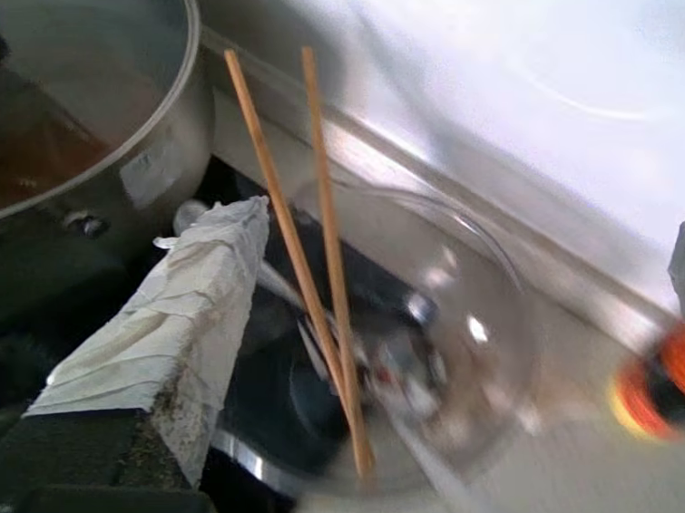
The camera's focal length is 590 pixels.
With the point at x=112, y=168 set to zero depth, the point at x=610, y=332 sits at 9.1 centimeters.
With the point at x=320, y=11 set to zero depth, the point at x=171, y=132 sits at -9.0 centimeters.
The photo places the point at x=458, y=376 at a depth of 39.9 centimeters.
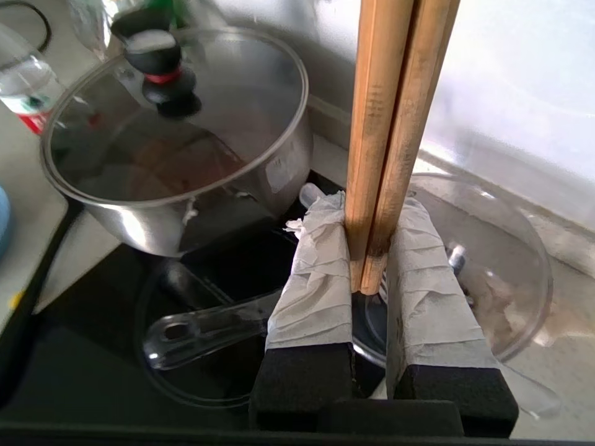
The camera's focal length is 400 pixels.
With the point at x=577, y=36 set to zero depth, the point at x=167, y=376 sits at 6.7 centimeters.
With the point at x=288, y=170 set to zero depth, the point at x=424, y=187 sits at 7.9 centimeters.
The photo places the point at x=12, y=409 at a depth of 36.2 centimeters.
